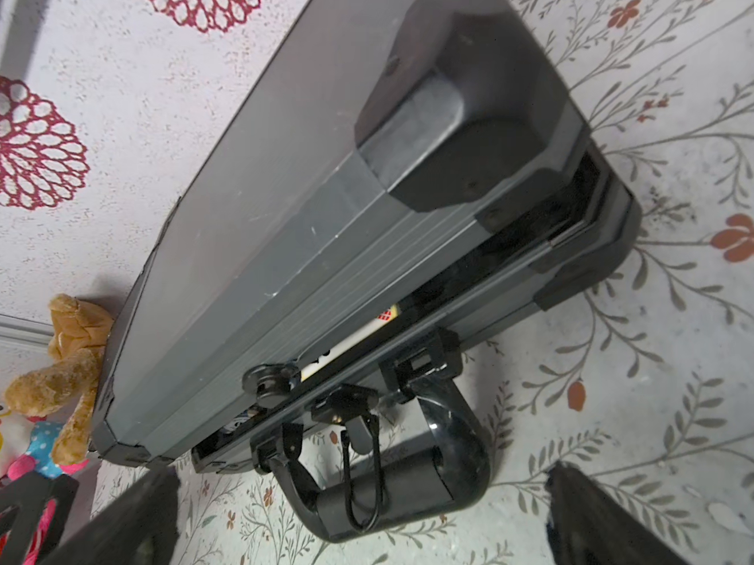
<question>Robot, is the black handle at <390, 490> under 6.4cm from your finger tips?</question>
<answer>No.</answer>
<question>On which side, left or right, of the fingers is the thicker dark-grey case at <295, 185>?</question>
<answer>Left.</answer>
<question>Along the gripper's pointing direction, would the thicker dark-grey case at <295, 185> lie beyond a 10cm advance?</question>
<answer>No.</answer>
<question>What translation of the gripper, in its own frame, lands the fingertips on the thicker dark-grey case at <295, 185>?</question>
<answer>Left by 2.6cm / up by 5.3cm / forward by 7.0cm.</answer>
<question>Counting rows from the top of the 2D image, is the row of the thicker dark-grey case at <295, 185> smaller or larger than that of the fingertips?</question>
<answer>Smaller.</answer>
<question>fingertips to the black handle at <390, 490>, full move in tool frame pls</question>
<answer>Right by 1.1cm / down by 8.4cm / forward by 6.1cm.</answer>
